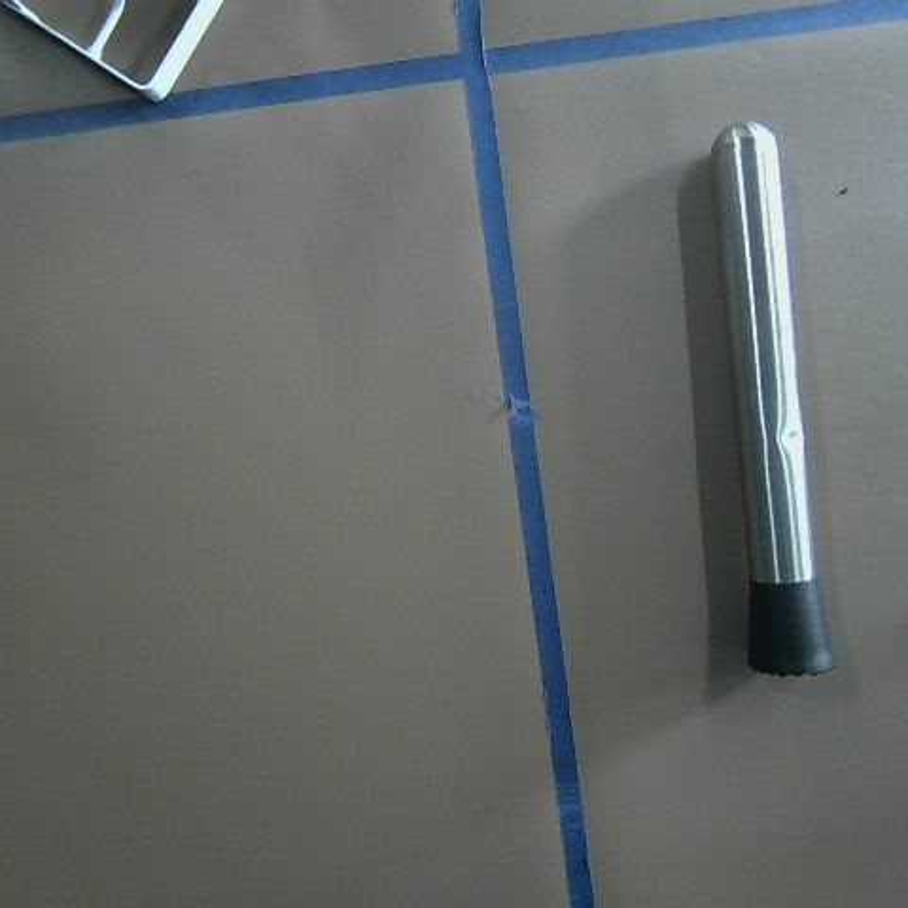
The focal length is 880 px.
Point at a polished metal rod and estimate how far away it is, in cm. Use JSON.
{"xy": [791, 642], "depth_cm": 33.3}
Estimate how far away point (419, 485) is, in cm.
35.2
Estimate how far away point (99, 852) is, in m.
0.36
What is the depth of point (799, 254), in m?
0.34
